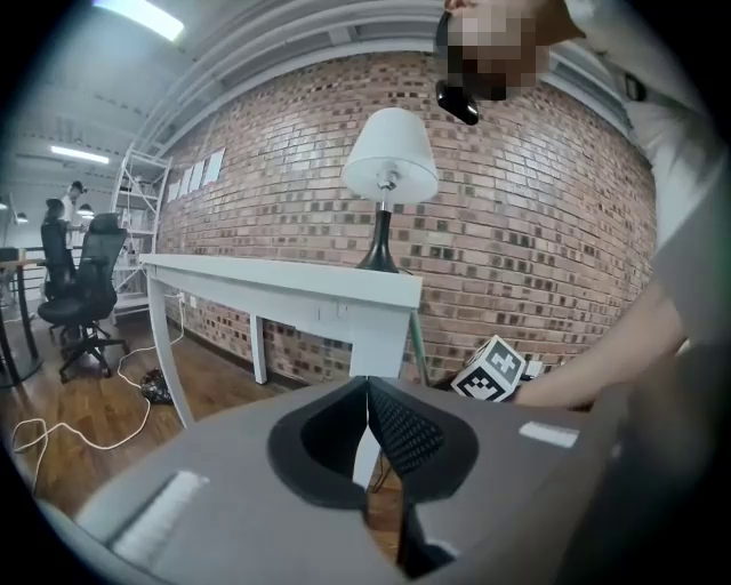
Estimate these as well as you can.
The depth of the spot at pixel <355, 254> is 77 centimetres.
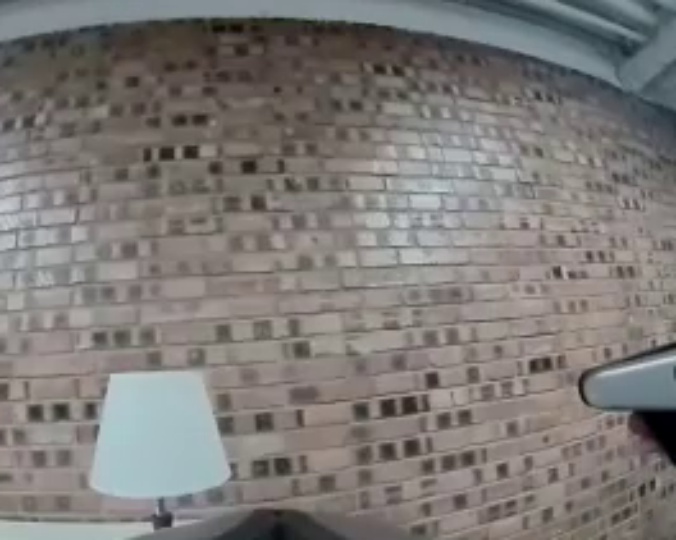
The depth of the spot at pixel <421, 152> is 130 centimetres.
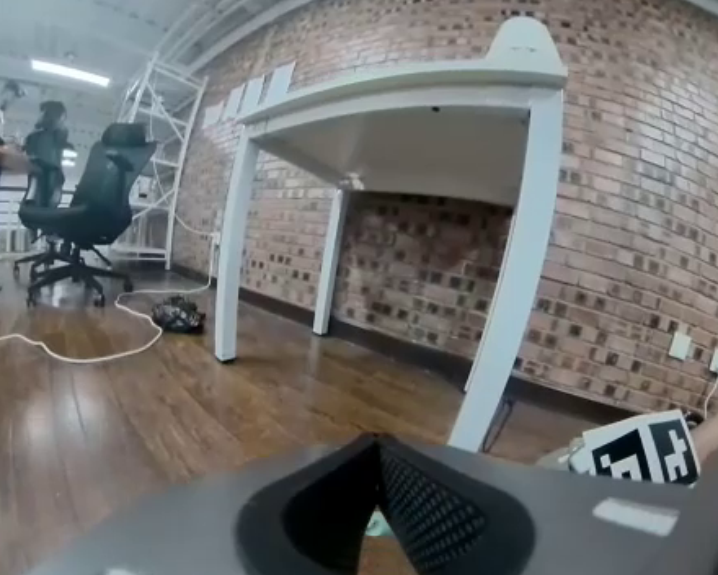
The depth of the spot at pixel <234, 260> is 70 centimetres.
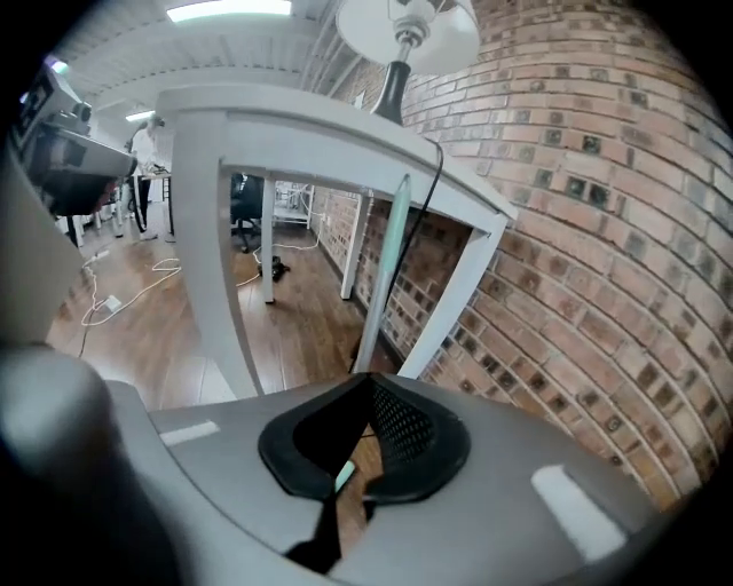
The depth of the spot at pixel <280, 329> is 82 centimetres.
